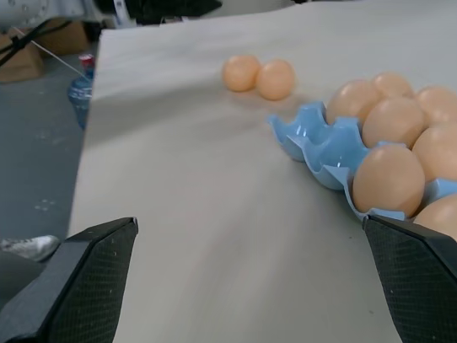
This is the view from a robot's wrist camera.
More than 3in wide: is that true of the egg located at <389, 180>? No.
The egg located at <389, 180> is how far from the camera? Depth: 7.7in.
